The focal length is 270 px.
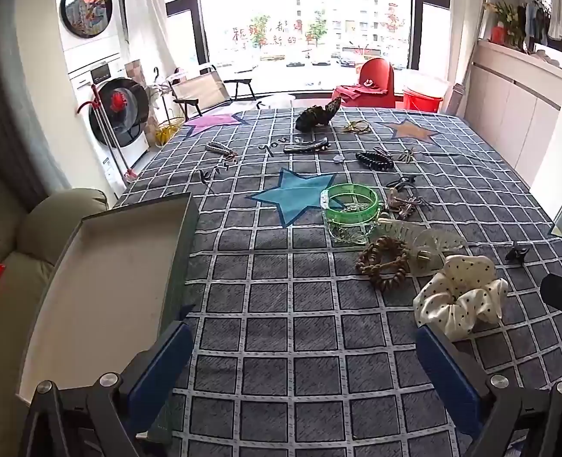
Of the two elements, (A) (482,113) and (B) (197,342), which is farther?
(A) (482,113)

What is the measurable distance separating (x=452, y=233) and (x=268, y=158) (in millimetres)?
313

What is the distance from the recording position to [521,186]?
349 mm

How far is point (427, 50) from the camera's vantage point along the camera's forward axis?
158.8 cm

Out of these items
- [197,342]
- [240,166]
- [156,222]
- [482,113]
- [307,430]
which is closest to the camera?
[307,430]

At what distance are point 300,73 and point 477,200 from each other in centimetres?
207.0

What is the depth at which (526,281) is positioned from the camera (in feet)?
0.702

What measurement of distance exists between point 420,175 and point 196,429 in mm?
440

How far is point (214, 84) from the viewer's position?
5.468ft

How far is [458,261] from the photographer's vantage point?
203 millimetres

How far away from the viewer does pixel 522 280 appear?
0.216 meters

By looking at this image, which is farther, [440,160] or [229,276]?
[440,160]

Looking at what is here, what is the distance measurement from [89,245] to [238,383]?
31.4cm

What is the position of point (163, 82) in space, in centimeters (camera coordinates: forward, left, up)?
(162.3, 88.1, 107.9)

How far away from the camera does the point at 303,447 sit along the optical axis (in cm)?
14.7

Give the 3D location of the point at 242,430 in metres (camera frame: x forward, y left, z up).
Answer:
(0.160, 0.033, -0.153)

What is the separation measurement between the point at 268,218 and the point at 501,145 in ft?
6.289

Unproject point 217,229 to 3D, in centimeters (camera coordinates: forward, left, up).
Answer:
(33.0, 8.0, -0.1)

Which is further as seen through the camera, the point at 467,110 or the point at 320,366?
the point at 467,110

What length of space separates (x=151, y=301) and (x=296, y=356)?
16.4 cm

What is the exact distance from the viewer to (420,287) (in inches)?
9.29

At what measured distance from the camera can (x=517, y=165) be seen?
1186 millimetres

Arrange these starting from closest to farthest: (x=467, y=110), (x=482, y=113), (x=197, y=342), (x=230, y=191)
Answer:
(x=197, y=342)
(x=230, y=191)
(x=482, y=113)
(x=467, y=110)
